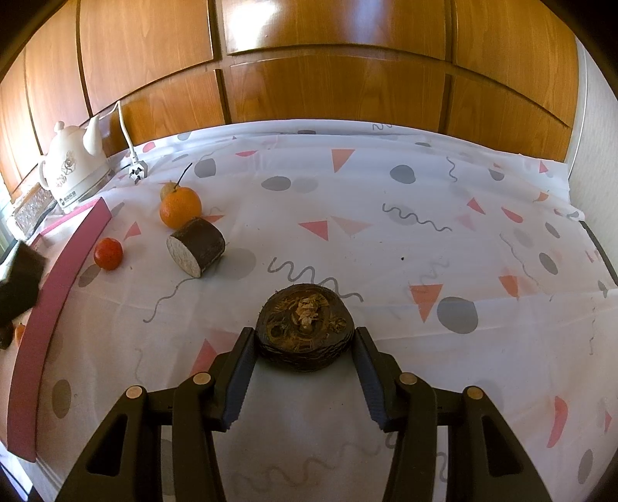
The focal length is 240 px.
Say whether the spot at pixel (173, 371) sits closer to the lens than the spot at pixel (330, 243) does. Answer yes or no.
yes

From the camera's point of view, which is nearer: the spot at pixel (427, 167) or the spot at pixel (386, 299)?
the spot at pixel (386, 299)

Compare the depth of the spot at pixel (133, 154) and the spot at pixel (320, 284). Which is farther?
the spot at pixel (133, 154)

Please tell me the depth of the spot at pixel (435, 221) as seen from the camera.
7.4 inches

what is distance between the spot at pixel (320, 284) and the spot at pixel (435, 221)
5.0 inches

